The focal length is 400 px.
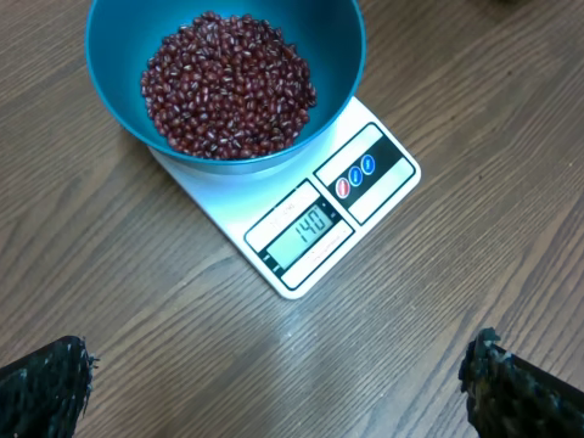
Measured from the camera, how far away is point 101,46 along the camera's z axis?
0.236 m

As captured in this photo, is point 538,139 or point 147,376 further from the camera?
point 538,139

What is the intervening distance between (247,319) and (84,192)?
0.530ft

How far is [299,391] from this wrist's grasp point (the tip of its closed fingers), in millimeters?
210

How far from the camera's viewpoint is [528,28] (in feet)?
1.260

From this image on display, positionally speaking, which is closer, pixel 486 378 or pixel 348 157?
pixel 486 378

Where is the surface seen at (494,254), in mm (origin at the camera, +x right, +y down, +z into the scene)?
(165, 29, 324)

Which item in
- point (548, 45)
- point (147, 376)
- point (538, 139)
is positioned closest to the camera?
point (147, 376)

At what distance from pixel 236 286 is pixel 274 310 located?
0.034 meters

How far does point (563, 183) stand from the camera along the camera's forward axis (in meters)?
0.346

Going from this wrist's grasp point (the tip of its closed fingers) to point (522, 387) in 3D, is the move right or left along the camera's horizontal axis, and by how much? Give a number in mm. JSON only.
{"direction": "right", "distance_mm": 48}

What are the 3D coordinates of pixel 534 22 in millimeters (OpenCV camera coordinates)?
(236, -191, 387)

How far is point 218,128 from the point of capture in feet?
0.888

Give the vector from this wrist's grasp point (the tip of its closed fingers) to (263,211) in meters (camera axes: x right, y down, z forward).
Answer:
(-0.018, -0.040, 0.198)

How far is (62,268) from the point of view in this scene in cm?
29.0

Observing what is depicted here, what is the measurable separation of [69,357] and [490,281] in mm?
312

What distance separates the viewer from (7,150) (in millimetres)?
309

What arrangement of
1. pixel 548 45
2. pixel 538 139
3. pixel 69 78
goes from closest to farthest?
1. pixel 69 78
2. pixel 538 139
3. pixel 548 45

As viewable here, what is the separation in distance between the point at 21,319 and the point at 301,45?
0.951 feet

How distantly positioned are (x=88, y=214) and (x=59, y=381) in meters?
0.247

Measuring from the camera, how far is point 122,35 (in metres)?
0.258

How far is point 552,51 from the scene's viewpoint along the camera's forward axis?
38.0cm

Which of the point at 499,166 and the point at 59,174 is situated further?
the point at 499,166

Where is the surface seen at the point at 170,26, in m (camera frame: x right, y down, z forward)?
(-0.090, -0.144, 0.292)

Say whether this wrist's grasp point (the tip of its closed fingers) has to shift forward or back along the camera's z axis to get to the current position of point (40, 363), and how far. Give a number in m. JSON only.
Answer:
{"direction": "back", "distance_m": 0.018}

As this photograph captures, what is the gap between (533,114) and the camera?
36.0 centimetres

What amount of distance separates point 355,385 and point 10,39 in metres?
0.403
